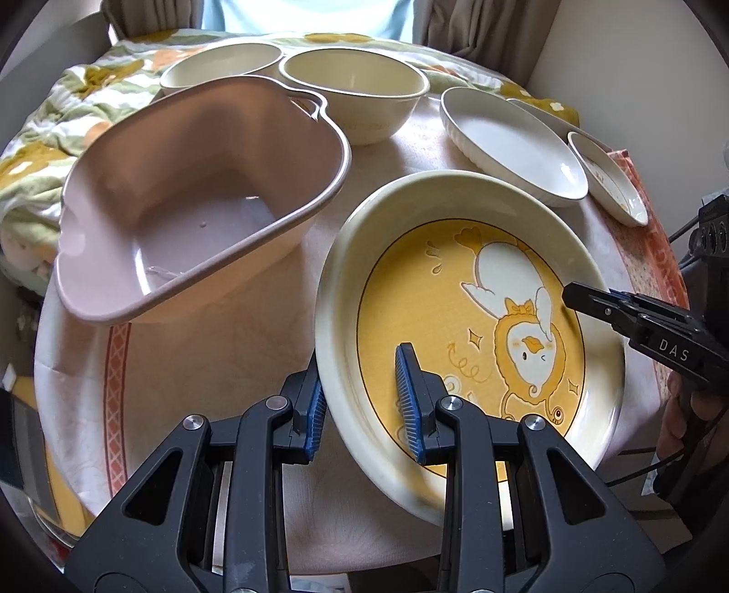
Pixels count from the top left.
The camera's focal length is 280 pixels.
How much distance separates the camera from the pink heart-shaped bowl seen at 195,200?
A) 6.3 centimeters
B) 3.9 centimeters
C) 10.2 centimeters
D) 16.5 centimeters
D
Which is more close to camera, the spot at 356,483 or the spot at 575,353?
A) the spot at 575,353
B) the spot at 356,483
B
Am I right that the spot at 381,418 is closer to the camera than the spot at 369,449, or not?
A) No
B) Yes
A
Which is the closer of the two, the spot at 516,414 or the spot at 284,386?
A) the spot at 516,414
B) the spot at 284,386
B
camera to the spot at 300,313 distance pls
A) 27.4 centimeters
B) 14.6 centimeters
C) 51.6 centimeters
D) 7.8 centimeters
B
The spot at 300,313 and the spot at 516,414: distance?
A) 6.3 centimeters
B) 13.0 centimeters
B
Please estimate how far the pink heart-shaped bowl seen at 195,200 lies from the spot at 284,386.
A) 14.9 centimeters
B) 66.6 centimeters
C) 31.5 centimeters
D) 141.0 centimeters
A
